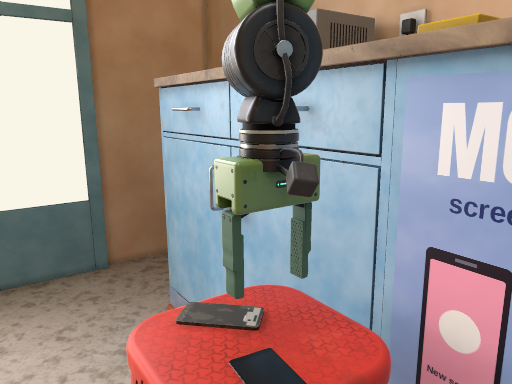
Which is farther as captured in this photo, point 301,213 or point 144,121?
point 144,121

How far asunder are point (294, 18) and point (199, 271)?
107.6 centimetres

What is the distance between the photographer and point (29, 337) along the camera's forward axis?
1419mm

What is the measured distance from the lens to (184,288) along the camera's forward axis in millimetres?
1463

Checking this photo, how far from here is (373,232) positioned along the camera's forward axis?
0.71m

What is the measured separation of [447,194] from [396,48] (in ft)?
0.75

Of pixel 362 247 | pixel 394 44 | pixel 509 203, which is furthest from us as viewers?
pixel 362 247

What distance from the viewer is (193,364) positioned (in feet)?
1.72

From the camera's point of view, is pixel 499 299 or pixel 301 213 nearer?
pixel 301 213

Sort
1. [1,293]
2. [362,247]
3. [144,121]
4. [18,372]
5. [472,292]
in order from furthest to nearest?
[144,121] > [1,293] > [18,372] > [362,247] > [472,292]

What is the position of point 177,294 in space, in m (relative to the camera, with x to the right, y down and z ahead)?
(-0.294, 0.385, 1.528)

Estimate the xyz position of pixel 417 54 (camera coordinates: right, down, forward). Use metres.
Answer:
(0.232, -0.197, 0.584)

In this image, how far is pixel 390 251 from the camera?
27.01 inches

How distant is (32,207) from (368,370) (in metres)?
1.74

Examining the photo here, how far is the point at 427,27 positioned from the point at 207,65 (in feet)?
5.61

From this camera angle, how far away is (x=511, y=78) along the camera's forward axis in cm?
50.1

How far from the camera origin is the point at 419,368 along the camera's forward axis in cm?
66.5

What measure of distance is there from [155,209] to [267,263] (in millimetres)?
1300

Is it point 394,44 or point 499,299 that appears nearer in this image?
point 499,299

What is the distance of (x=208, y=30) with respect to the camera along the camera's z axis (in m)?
2.15

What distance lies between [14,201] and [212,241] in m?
1.08

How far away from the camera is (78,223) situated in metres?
1.92

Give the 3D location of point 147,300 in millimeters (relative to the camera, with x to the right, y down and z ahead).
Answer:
(-449, 449, 1685)
